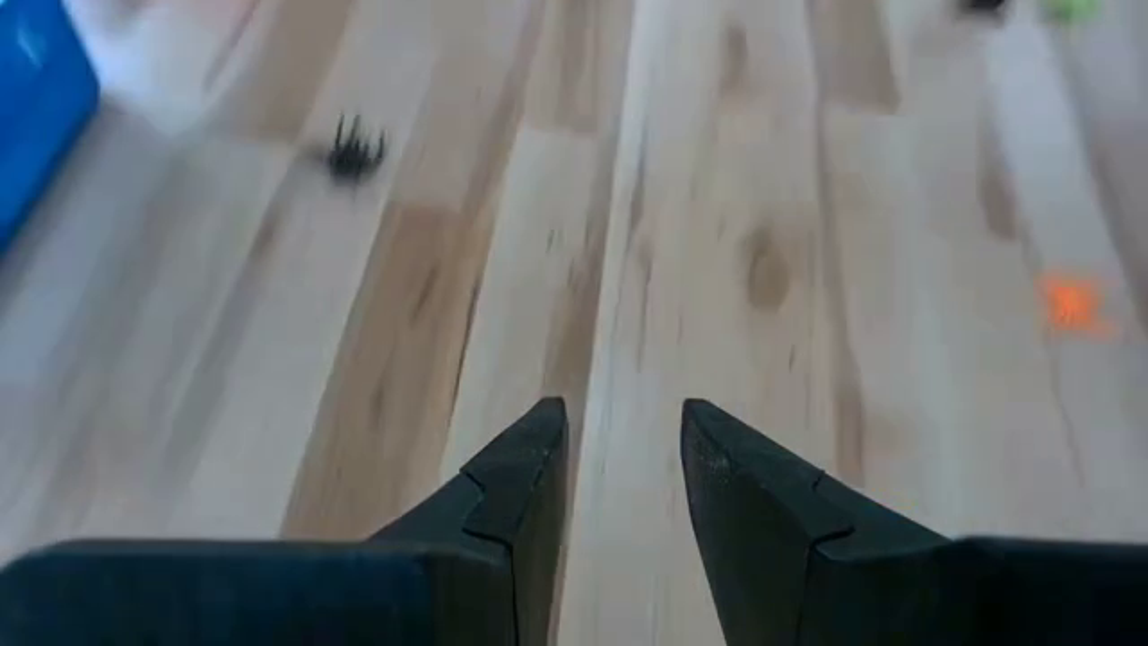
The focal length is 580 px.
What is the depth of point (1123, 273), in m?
0.245
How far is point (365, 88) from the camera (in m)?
0.254
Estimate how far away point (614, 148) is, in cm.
25.1
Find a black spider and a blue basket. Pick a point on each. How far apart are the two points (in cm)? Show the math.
Black spider: at (352, 162), depth ≈ 23.6 cm
Blue basket: at (49, 88), depth ≈ 21.2 cm
Difference across the image ≈ 10.5 cm
Depth difference = 23.6 - 21.2 = 2.4 cm
Distance = sqrt(difference across the image^2 + depth difference^2) = sqrt(10.5^2 + 2.4^2) = 10.8 cm
